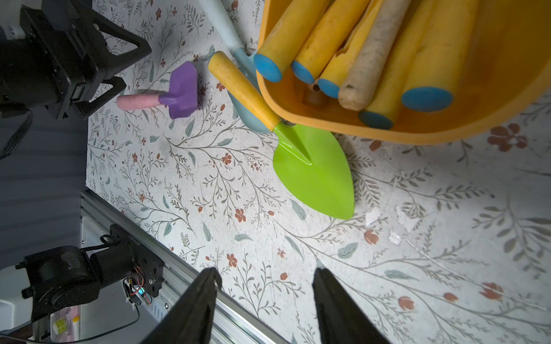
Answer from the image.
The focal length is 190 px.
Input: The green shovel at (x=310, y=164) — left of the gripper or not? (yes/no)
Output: no
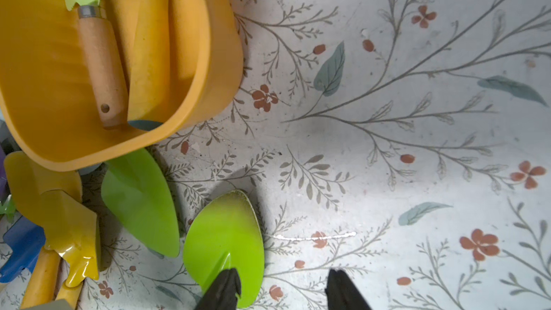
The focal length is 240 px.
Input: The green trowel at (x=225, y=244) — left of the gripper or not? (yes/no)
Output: yes
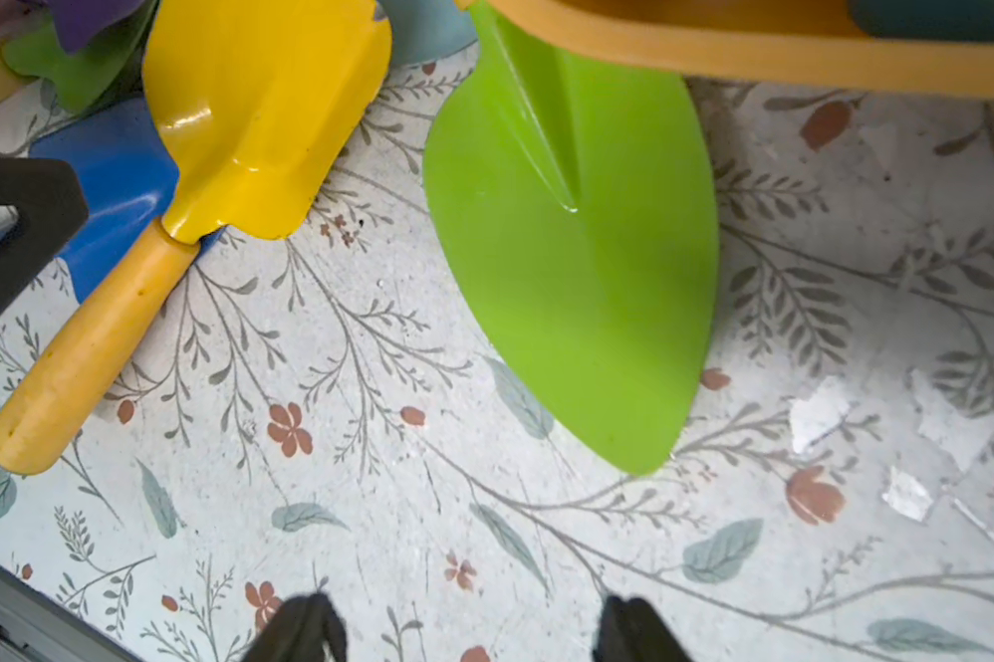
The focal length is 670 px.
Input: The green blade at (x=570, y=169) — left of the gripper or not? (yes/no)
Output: no
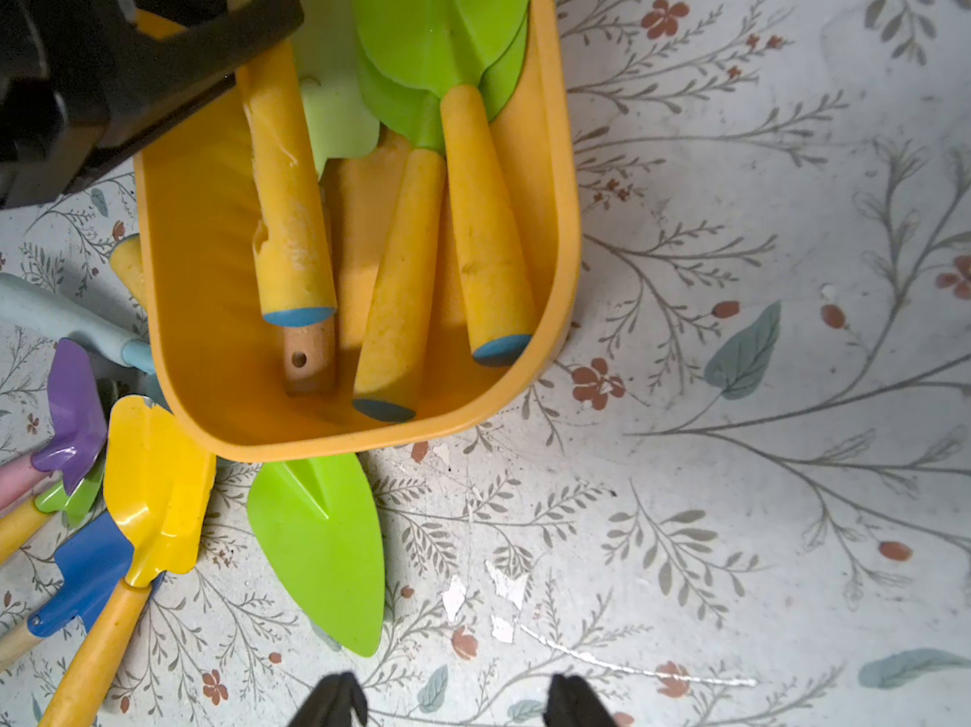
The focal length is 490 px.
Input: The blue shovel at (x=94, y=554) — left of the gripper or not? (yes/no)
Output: yes
